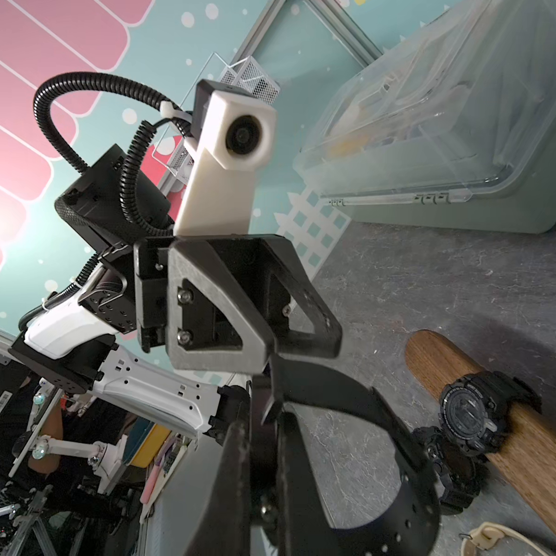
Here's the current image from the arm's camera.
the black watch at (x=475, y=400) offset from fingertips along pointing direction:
12 centimetres
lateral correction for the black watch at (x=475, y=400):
Right
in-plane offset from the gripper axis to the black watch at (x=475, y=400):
Right: 18 centimetres and down: 12 centimetres
